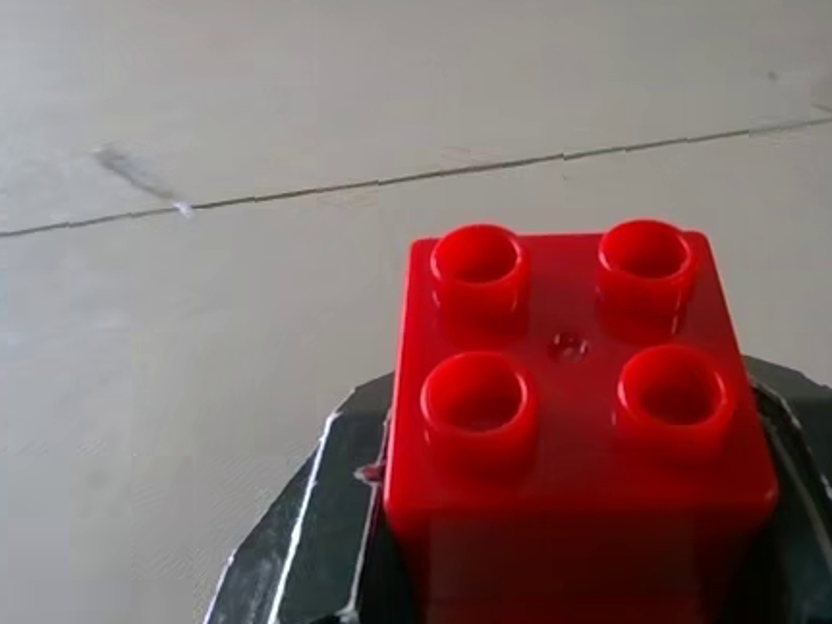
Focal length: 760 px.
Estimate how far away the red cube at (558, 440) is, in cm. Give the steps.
Real size ≈ 3.2 cm
Edges: (389, 445), (763, 436)
Apparent size = √((763 - 389)² + (445 - 436)²) = 374 px
Depth = focal length · real size / apparent size = 760 · 3.2 / 374 = 6.5 cm
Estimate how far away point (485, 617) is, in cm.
7.4
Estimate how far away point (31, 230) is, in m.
0.156
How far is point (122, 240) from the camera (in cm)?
15.6
